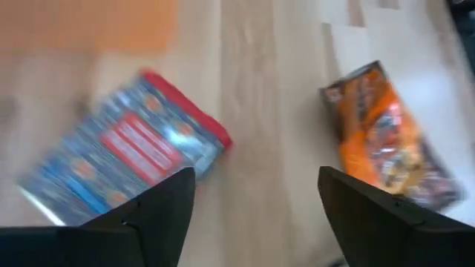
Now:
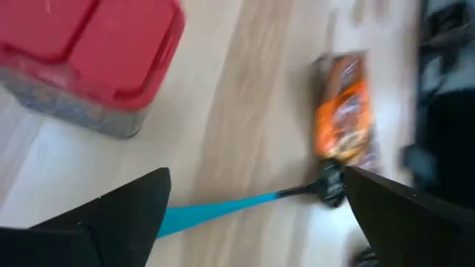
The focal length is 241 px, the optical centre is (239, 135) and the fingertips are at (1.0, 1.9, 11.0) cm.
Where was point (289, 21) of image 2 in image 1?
[277, 61]
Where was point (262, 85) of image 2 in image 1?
[268, 147]
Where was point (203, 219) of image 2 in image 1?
out of view
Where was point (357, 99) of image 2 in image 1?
[388, 117]
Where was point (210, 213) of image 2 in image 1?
out of view
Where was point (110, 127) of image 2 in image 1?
out of view
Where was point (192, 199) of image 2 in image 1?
out of view
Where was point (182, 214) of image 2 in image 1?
out of view
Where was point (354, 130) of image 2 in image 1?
[397, 152]
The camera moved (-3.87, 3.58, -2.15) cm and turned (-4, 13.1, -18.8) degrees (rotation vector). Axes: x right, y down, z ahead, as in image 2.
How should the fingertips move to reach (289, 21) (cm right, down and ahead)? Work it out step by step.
In image 1: (277, 61)
Lens distortion: small
Corrected for the turn = (277, 61) rotated by (4, -13.1, 18.8) degrees = (247, 52)
Shift in x = 247 - 289 = -42 px
Pixels from centre = 247 - 239 = 8 px
Depth = (focal length * move right - pixels from centre * move ahead) / shift = (241 * (-3.87) - 8 * (-2.15)) / (-42) = (-932.67 - (-17.2)) / (-42) = -915.47 / (-42) = 21.8 cm
Right of the camera = (x - centre x) * depth / focal length = (289 - 239) * 21.8 / 241 = 4.5 cm
Down from the camera = (y - centre y) * depth / focal length = (21 - 135) * 21.8 / 241 = -10.3 cm
From the fingertips = (right, down, depth) - fingertips = (4.5, -10.3, 21.8) - (1.0, 1.9, 11.0) = (3.5, -12.2, 10.8) cm
Between the fingers? no
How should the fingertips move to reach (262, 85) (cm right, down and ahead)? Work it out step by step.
In image 1: (268, 147)
Lens distortion: small
Corrected for the turn = (268, 147) rotated by (4, -13.1, 18.8) degrees = (211, 130)
Shift in x = 211 - 262 = -51 px
Pixels from centre = 211 - 239 = -28 px
Depth = (focal length * move right - pixels from centre * move ahead) / shift = (241 * (-3.87) - (-28) * (-2.15)) / (-51) = (-932.67 - 60.2) / (-51) = -992.87 / (-51) = 19.5 cm
Right of the camera = (x - centre x) * depth / focal length = (262 - 239) * 19.5 / 241 = 1.9 cm
Down from the camera = (y - centre y) * depth / focal length = (85 - 135) * 19.5 / 241 = -4.0 cm
From the fingertips = (right, down, depth) - fingertips = (1.9, -4.0, 19.5) - (1.0, 1.9, 11.0) = (0.9, -5.9, 8.5) cm
Between the fingers? no
